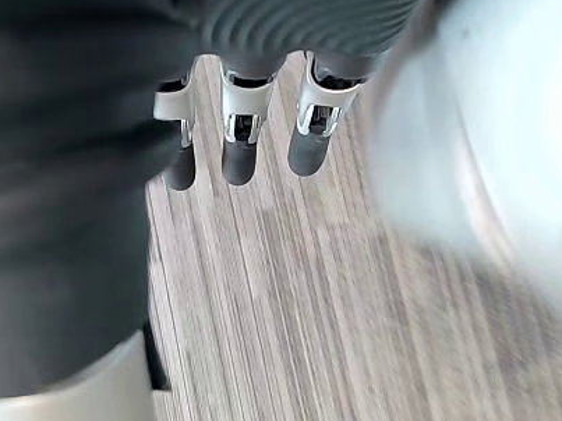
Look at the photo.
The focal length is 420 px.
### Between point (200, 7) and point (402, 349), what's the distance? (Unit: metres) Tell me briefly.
A string stretched from point (200, 7) to point (402, 349) would measure 0.606 m.

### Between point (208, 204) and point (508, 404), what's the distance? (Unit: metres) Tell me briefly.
A string stretched from point (208, 204) to point (508, 404) would measure 0.497 m.

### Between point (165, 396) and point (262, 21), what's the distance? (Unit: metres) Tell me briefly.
A string stretched from point (165, 396) to point (262, 21) would measure 0.826 m.

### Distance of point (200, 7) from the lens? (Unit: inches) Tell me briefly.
In camera coordinates, point (200, 7) has a depth of 2.7 in.

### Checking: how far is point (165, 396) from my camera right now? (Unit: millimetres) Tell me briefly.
Seen from the camera, point (165, 396) lies at a depth of 780 mm.

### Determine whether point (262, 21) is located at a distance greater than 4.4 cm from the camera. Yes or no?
yes

